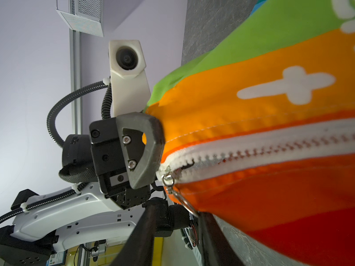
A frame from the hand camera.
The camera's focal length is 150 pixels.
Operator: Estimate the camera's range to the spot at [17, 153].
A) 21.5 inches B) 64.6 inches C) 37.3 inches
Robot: A
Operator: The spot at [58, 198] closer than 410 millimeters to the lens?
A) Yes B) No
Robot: A
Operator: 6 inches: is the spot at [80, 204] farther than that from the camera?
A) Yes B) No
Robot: A
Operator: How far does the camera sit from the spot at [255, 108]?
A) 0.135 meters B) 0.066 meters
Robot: B
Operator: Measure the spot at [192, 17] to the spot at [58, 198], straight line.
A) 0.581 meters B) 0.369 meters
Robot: A
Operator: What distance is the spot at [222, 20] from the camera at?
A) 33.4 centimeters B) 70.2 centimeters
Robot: A
